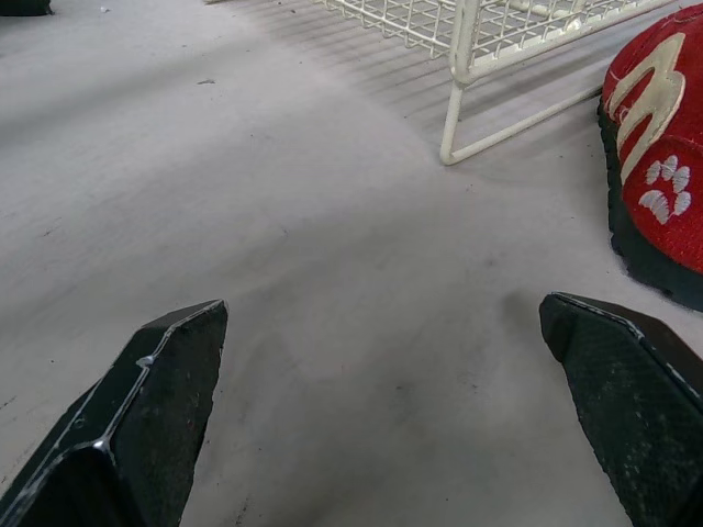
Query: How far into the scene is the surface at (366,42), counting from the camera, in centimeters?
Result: 23.7 centimeters.
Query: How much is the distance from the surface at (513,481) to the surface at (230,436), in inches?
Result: 2.4 inches.
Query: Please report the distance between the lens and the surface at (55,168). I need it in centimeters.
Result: 16.3 centimeters.
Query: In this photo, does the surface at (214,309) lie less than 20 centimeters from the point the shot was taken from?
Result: Yep.
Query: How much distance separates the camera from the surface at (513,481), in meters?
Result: 0.086 meters.
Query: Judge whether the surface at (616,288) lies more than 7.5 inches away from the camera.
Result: Nope.
